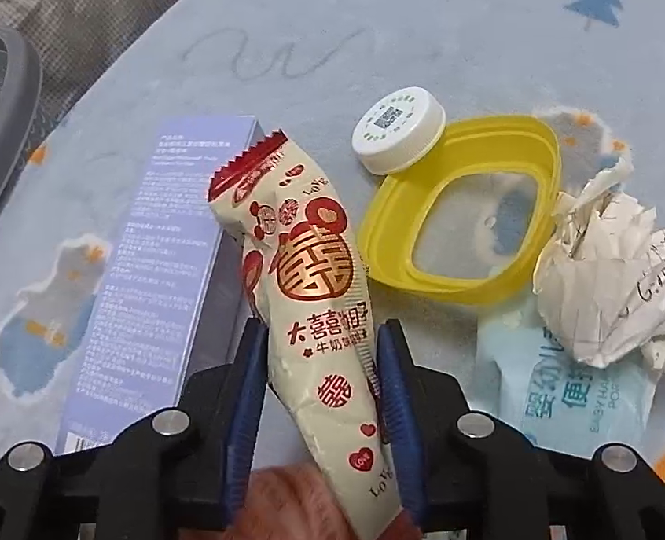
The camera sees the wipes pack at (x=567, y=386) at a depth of 11.9 cm.
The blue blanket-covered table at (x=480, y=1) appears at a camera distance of 23.0 cm.
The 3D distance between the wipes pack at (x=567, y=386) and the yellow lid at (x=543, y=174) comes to 6.7 cm.
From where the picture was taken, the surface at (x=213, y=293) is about 15.9 cm away.
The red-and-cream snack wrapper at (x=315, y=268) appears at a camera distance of 11.5 cm.
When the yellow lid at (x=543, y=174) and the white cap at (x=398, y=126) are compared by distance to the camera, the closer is the yellow lid.
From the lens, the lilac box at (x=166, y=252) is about 16.2 cm away.
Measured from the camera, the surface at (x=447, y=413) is 8.7 cm away.
